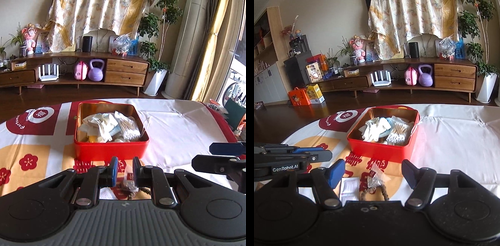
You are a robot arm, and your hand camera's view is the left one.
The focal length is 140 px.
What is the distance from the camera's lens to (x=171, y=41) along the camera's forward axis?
159.6 centimetres

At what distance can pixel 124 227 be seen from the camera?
44mm

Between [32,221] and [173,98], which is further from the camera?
[173,98]

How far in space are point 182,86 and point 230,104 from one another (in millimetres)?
1275

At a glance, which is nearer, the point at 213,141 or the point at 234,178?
the point at 234,178

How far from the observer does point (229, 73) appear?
1.423 m

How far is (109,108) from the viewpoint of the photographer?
461mm

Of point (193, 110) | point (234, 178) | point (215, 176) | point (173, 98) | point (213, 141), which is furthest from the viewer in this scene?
point (173, 98)

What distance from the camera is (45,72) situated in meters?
1.493

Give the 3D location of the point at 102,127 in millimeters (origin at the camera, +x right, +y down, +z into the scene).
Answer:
(-48, 9, 331)

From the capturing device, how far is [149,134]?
0.454 meters

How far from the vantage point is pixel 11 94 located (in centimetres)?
138.4

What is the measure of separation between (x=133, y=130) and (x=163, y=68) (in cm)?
157.4

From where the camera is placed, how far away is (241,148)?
14.1cm

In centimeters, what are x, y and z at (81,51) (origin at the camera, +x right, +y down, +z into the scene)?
(-52.2, -90.2, 156.5)

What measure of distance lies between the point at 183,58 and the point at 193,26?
0.467m

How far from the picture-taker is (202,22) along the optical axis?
1219mm

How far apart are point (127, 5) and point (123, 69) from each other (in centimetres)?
85.3

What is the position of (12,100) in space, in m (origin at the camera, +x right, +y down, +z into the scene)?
(-1.315, -0.275, 1.298)

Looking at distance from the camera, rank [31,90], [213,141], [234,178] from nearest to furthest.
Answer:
1. [234,178]
2. [213,141]
3. [31,90]

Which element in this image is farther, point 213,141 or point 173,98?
point 173,98

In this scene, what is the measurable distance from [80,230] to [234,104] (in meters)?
0.801

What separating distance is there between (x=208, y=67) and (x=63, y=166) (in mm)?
1826
